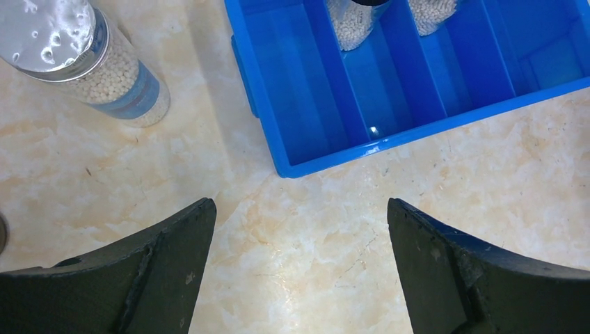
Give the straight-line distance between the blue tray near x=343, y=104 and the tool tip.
19.2 centimetres
